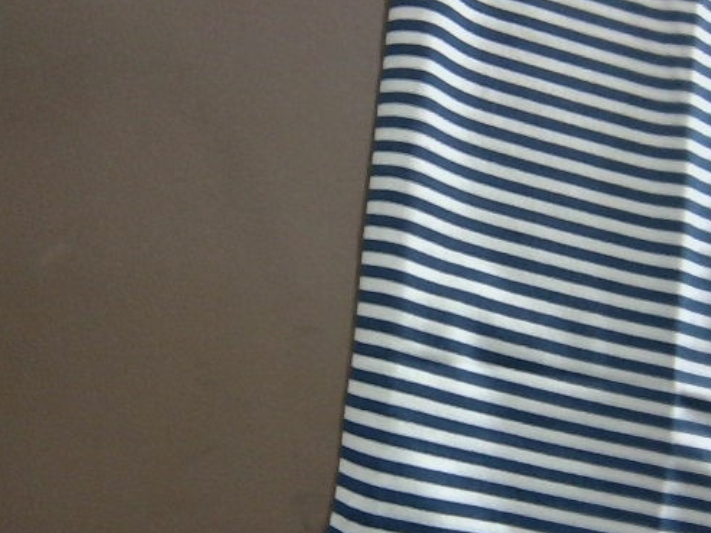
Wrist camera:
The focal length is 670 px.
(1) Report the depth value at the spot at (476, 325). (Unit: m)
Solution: 0.174
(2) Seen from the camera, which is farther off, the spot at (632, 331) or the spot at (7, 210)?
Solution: spot at (632, 331)
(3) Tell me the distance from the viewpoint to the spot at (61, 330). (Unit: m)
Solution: 0.156
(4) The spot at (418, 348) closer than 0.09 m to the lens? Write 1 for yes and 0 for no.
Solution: 0
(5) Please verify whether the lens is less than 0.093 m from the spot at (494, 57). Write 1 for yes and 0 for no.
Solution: 0
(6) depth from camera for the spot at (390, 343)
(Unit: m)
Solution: 0.169
